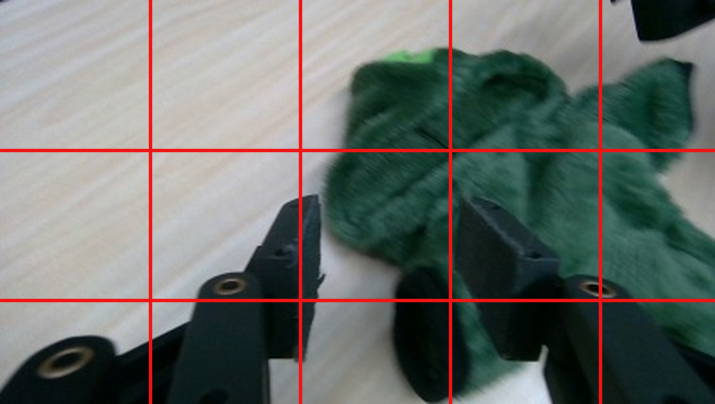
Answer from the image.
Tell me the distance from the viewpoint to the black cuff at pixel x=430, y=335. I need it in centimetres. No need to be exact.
12
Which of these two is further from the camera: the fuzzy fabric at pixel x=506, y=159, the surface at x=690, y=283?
fuzzy fabric at pixel x=506, y=159
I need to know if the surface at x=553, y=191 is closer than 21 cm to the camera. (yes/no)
yes
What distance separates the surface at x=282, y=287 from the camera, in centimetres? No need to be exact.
7
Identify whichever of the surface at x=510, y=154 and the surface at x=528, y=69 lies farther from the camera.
surface at x=528, y=69
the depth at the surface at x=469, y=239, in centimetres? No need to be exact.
9
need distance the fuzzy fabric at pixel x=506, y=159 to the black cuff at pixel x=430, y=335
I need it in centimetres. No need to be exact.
8
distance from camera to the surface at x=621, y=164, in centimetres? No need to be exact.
14
